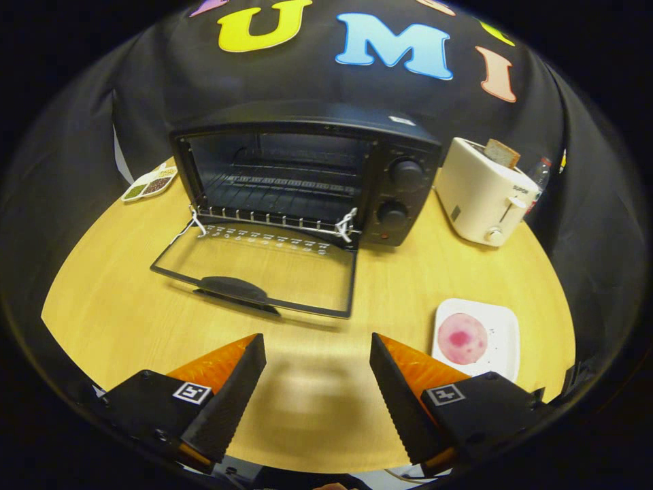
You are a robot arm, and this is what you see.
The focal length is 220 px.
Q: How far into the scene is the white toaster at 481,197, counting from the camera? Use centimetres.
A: Around 26.6 centimetres.
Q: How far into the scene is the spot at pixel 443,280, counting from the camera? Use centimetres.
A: Around 29.3 centimetres.
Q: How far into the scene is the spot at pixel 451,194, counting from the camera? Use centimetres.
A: Around 37.1 centimetres.
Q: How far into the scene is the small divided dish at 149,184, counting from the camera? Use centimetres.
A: Around 46.0 centimetres.
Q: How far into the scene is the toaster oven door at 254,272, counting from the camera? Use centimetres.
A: Around 29.8 centimetres.
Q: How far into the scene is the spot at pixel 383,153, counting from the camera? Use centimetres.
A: Around 18.7 centimetres.
